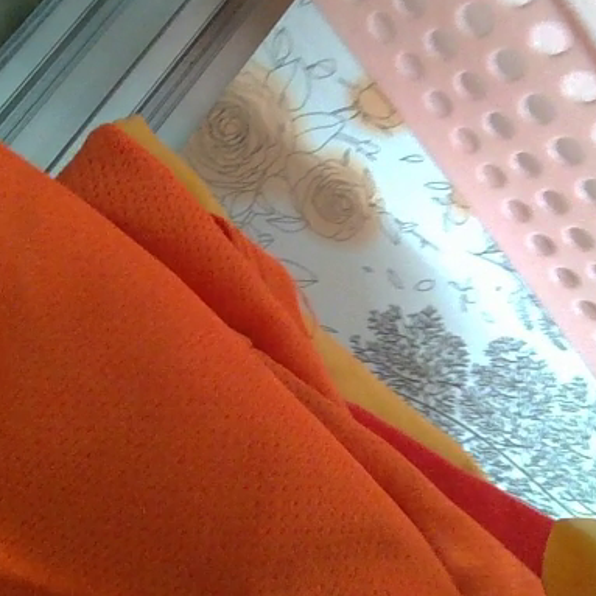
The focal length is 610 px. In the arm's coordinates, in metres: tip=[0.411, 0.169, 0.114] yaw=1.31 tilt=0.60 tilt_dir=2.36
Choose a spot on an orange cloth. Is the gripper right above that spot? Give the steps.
Orange cloth: at (147, 422)
Going straight down, the gripper lands at: (241, 551)
Gap right in the image ≈ -0.014 m
Gap up in the image ≈ 0.020 m
Image right, in the arm's axes = (cos(yaw), sin(yaw)) = (cos(1.31), sin(1.31)) = (0.258, 0.966)
Image up, in the arm's axes = (-sin(yaw), cos(yaw)) = (-0.966, 0.258)
Move = gap right · image right + gap up · image up = -0.014 · (0.258, 0.966) + 0.020 · (-0.966, 0.258) = (-0.023, -0.008) m
Target = tip + move = (0.411, 0.169) + (-0.023, -0.008) = (0.388, 0.161) m
Length of the move = √((-0.023)² + (-0.008)²) = 0.024 m
Lined up (within 0.02 m)? 0.024 ≥ 0.02, so no
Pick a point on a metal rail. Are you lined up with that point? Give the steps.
Metal rail: at (100, 41)
Going straight down, the gripper lands at: (241, 551)
Gap right in the image ≈ -0.009 m
Gap up in the image ≈ 0.142 m
Image right, in the arm's axes = (cos(yaw), sin(yaw)) = (cos(1.31), sin(1.31)) = (0.258, 0.966)
Image up, in the arm's axes = (-sin(yaw), cos(yaw)) = (-0.966, 0.258)
Move = gap right · image right + gap up · image up = -0.009 · (0.258, 0.966) + 0.142 · (-0.966, 0.258) = (-0.139, 0.028) m
Target = tip + move = (0.411, 0.169) + (-0.139, 0.028) = (0.272, 0.197) m
Length of the move = √((-0.139)² + 0.028²) = 0.142 m
Lined up (within 0.02 m)? 0.142 ≥ 0.02, so no
